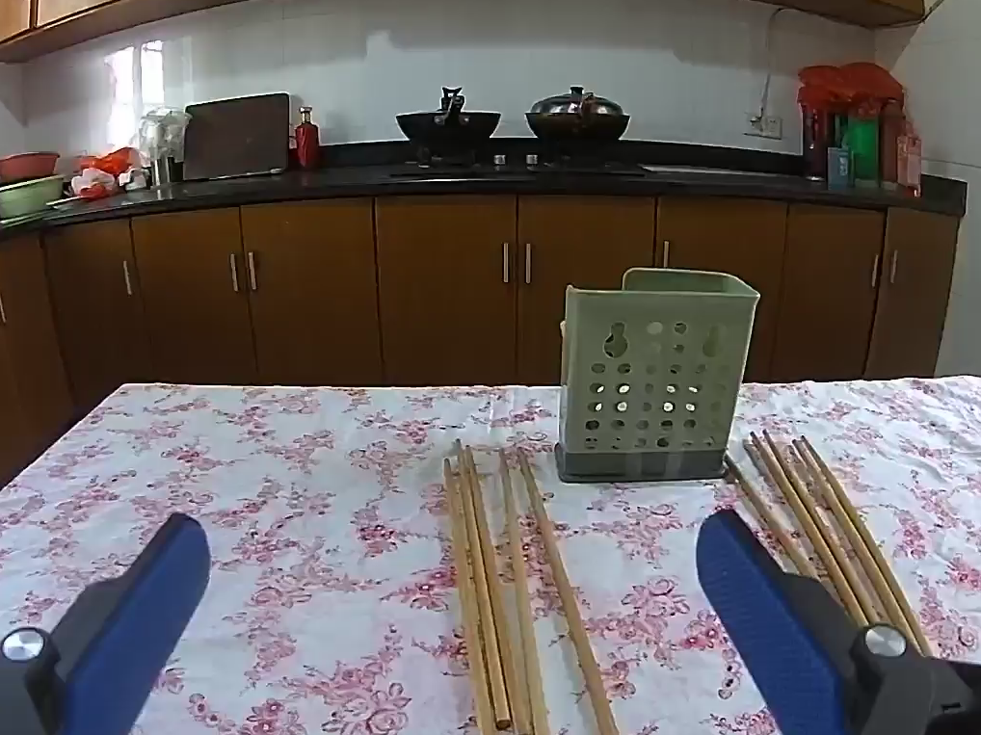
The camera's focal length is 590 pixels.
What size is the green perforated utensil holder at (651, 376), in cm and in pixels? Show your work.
True span ≈ 15.8 cm
Edge pixels: (651, 481), (662, 268)
Apparent span = √((662 − 651)² + (481 − 268)²) = 213 px
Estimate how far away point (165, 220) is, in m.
1.55
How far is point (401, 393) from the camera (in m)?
0.57
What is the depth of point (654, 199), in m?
1.50
